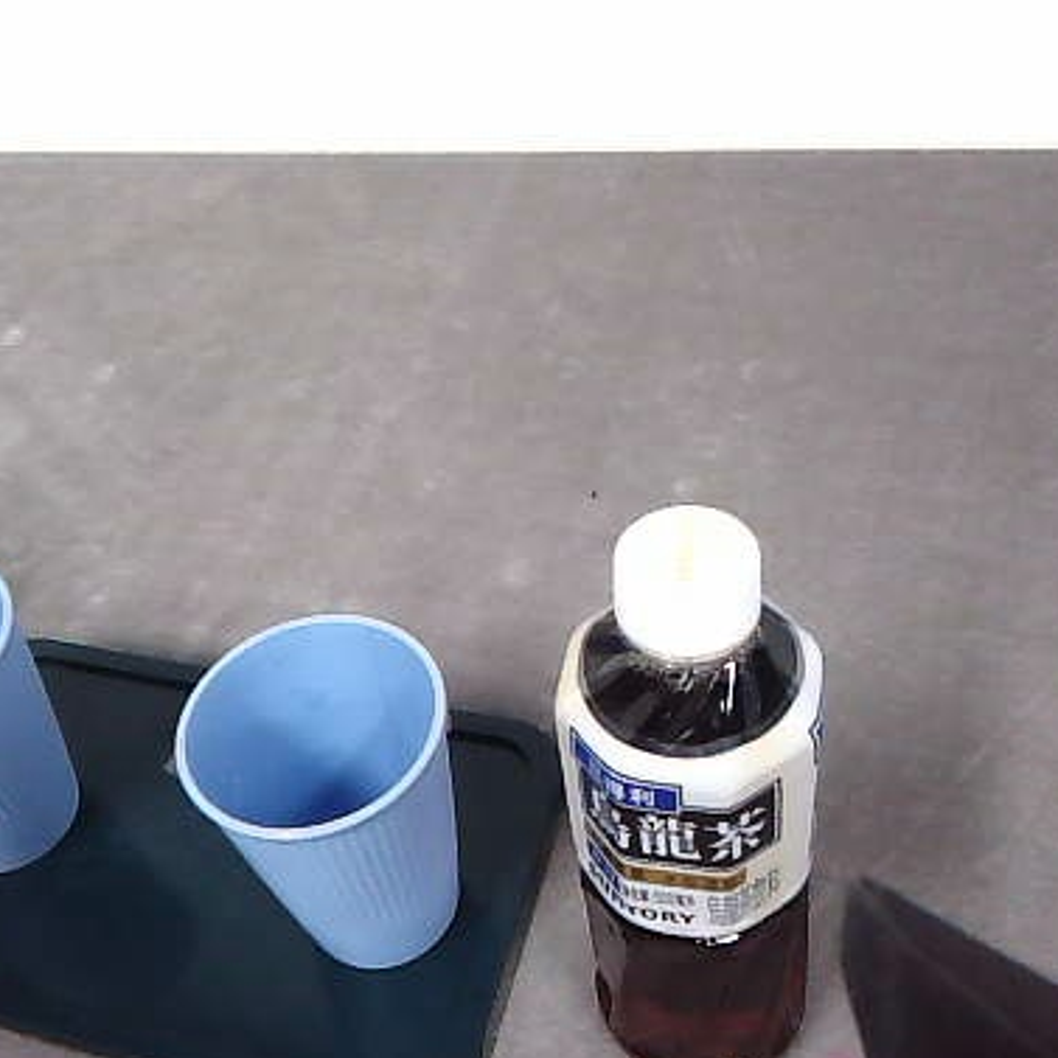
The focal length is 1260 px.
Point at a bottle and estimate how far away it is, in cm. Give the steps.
Position in the image: (688, 708)
Opposite edges: (567, 790), (811, 800)
Apparent span = sqrt((811 - 567)**2 + (800 - 790)**2) = 244 px
Real span ~ 5.6 cm
Distance = focal length * real span / apparent span = 1260 * 5.6 / 244 = 28.9 cm
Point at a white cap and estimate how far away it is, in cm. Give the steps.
Position in the image: (688, 557)
Opposite edges: (686, 506), (686, 660)
Apparent span = 660 - 506 = 154 px
Real span ~ 3.3 cm
Distance = focal length * real span / apparent span = 1260 * 3.3 / 154 = 27.0 cm
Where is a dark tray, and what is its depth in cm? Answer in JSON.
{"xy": [138, 947], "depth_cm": 45.1}
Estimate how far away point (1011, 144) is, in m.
0.68
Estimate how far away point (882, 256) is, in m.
0.64
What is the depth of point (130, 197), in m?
0.80
